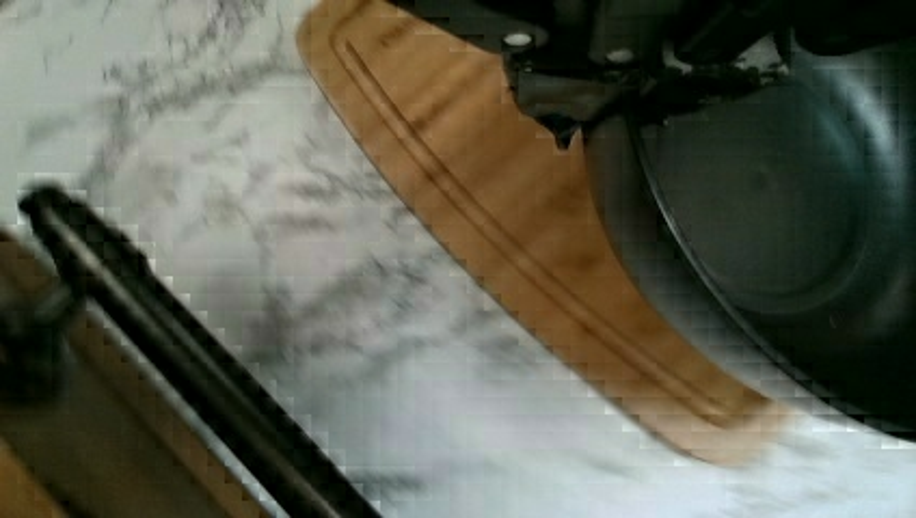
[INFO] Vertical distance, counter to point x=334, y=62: 0.021 m
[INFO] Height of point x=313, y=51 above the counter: 0.021 m
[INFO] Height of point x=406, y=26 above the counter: 0.025 m
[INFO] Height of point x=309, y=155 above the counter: 0.000 m
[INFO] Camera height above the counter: 0.316 m
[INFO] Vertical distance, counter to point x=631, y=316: 0.019 m
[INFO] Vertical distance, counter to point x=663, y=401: 0.017 m
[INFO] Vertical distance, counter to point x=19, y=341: 0.089 m
